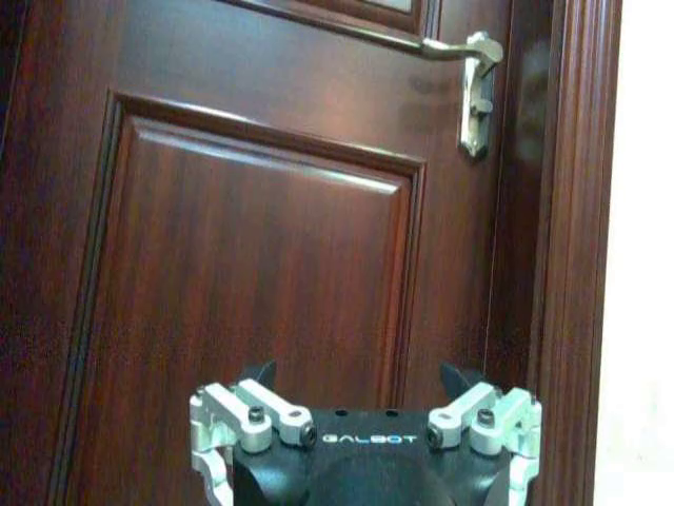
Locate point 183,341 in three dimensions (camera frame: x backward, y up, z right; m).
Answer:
(-0.455, -0.084, -0.215)

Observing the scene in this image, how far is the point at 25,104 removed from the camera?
44.0 centimetres

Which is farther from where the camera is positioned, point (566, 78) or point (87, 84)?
point (87, 84)

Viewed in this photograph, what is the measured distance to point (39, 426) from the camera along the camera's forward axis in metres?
0.424

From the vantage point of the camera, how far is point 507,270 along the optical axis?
0.468 m

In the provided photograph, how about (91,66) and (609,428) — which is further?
(91,66)

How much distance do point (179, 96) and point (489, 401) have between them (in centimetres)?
48.5

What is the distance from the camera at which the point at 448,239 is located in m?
0.504

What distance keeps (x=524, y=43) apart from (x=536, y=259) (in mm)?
247

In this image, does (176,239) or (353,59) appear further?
(353,59)

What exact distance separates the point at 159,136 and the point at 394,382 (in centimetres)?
41.6

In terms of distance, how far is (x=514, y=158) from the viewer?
1.574ft

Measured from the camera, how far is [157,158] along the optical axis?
46.1 cm

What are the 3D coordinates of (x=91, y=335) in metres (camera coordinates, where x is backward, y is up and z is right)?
(-0.439, -0.076, -0.330)

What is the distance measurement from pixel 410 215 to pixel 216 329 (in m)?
0.299

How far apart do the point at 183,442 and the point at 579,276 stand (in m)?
0.521

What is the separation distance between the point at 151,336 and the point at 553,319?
19.94 inches

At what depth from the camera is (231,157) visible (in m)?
0.473

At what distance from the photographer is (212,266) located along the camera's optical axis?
46.3 centimetres

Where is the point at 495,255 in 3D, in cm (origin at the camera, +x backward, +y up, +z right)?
(-49.6, 0.3, 22.3)

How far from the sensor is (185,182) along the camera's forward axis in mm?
464
